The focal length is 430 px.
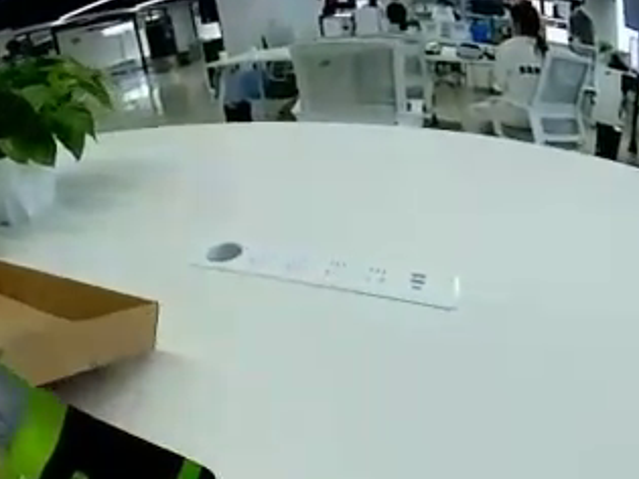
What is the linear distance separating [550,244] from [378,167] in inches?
12.26

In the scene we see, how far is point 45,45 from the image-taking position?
491.4cm

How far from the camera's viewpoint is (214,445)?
251 millimetres

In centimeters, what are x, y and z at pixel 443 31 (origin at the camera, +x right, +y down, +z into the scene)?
(178.6, -275.7, 511.5)

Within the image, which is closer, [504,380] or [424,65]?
[504,380]

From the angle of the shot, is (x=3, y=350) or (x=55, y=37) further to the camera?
(x=55, y=37)

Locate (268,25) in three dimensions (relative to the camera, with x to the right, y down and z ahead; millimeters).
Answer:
(-497, -2748, 4990)

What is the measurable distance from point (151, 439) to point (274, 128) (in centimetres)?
81.0

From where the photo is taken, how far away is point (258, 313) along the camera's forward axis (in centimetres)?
37.5

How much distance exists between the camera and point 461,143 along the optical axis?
2.651ft

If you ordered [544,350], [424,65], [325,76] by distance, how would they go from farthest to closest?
[424,65] → [325,76] → [544,350]

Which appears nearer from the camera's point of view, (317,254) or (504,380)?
(504,380)

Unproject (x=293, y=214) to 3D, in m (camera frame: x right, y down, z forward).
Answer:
(-0.033, -0.032, 0.553)

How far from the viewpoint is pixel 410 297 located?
1.273ft

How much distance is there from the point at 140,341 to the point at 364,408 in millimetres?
173

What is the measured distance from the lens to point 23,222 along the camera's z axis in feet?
2.038

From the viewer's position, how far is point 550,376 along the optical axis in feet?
0.957

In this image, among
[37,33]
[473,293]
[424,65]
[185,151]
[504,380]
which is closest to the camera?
[504,380]

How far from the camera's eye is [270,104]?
13.797ft

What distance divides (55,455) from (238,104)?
4099 millimetres

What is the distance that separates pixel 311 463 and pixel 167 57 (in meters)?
6.311

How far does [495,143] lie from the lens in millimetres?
807

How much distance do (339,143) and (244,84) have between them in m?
3.594
